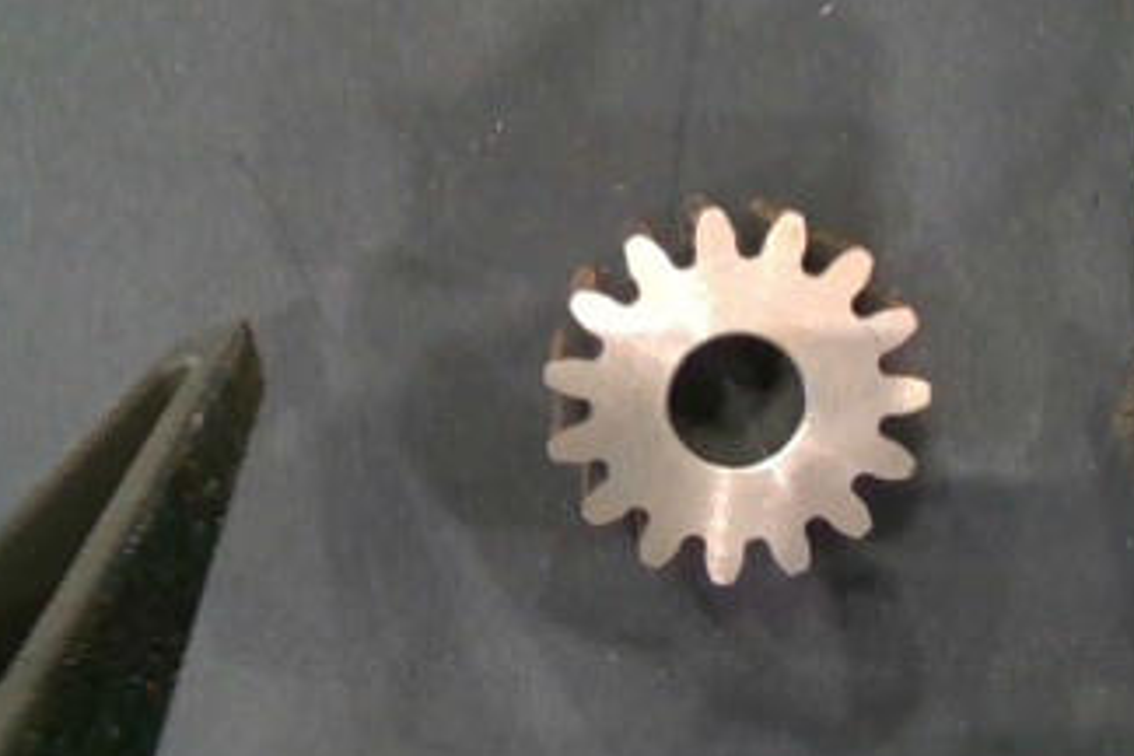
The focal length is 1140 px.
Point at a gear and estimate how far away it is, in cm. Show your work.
Pixel: (715, 316)
Edge pixels: (698, 538), (783, 213)
Apparent span = sqrt((783 - 698)^2 + (538 - 213)^2) = 336 px
Real span: about 3.9 cm
Distance = focal length * real span / apparent span = 1140 * 3.9 / 336 = 13.2 cm
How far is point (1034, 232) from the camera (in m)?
0.144
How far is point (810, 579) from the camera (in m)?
0.155
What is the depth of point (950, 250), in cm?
14.4
